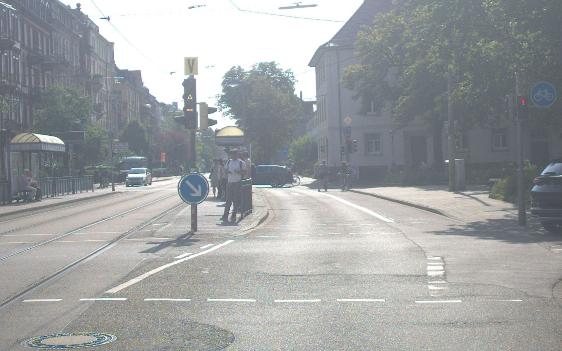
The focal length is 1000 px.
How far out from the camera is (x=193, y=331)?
29.1 feet

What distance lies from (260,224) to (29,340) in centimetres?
1603

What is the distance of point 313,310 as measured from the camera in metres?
10.2

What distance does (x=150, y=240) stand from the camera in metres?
20.0

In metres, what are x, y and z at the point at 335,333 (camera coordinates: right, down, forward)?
(0.49, 1.39, 8.71)

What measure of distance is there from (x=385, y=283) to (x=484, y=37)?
19.4m

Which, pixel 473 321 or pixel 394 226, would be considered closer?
pixel 473 321

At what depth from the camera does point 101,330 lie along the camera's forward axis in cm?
893

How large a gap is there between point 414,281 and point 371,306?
2543mm

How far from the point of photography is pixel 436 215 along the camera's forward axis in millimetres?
28594

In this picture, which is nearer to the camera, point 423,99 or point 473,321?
point 473,321

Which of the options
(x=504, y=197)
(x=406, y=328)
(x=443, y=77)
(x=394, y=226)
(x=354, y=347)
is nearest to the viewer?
(x=354, y=347)

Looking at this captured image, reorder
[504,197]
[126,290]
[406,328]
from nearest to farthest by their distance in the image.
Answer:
[406,328], [126,290], [504,197]

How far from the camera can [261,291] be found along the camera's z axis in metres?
11.7

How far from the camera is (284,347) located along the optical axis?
8099mm

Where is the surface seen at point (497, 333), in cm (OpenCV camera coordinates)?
(194, 142, 892)

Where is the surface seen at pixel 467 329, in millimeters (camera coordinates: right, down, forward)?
(1723, 1427, 9159)

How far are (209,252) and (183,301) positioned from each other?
6014 millimetres

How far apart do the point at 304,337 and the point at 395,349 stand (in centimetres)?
93

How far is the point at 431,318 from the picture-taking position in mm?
9724

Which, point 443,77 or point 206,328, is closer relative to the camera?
point 206,328

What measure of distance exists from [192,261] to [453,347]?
295 inches

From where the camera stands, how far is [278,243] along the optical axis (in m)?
18.6
